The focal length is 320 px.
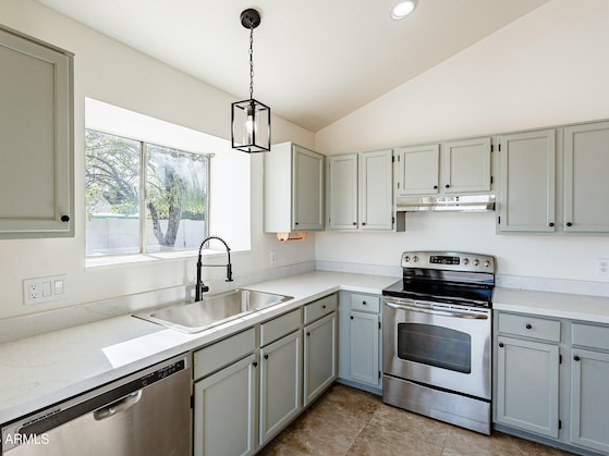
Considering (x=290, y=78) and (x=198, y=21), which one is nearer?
(x=198, y=21)

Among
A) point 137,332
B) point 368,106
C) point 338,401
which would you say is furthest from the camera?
point 368,106

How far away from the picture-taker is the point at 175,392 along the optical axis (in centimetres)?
147

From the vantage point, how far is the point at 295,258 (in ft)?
11.1

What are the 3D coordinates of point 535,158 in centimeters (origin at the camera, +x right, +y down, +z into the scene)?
(166, -50, 221)

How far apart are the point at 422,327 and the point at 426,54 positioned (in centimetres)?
226

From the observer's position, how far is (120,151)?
2.25 metres

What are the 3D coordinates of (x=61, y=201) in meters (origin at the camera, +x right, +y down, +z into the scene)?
(-1.01, -0.11, 1.39)

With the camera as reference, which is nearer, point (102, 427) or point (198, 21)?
point (102, 427)

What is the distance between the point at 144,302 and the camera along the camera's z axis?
2023 mm

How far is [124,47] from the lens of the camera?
6.27 feet

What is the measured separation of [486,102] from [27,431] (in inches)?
134

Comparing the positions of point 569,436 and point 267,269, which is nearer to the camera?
point 569,436

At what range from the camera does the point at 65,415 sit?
44.8 inches

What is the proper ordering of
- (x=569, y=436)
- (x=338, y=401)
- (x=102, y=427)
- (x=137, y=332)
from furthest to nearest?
(x=338, y=401) > (x=569, y=436) > (x=137, y=332) > (x=102, y=427)

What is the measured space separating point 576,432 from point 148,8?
348cm

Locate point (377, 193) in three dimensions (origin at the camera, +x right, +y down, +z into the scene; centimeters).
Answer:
(68, -32, 292)

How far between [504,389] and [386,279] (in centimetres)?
126

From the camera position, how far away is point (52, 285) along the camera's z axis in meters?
1.65

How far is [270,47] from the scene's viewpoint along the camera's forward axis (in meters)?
2.17

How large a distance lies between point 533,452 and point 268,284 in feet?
7.15

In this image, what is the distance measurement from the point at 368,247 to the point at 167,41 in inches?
94.9

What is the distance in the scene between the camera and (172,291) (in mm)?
2184
